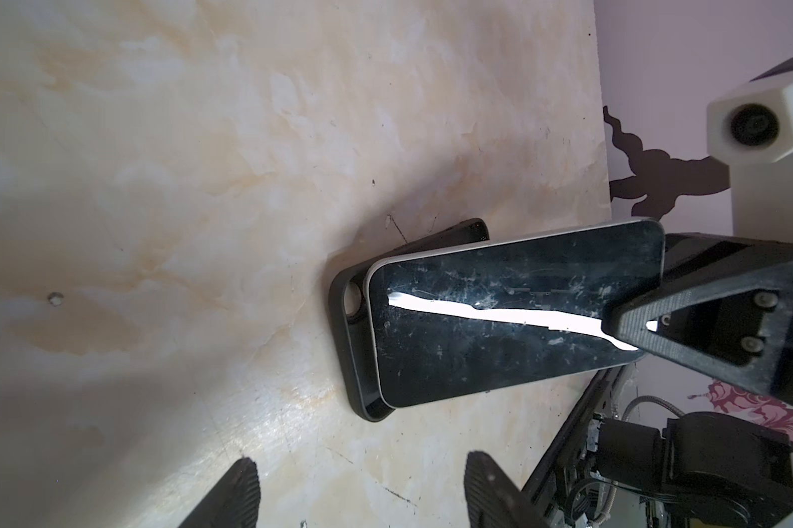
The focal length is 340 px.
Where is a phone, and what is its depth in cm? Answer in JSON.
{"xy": [486, 316], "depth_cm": 15.7}
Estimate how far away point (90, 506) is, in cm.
9.9
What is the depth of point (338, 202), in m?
0.165
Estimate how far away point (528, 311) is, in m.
0.160
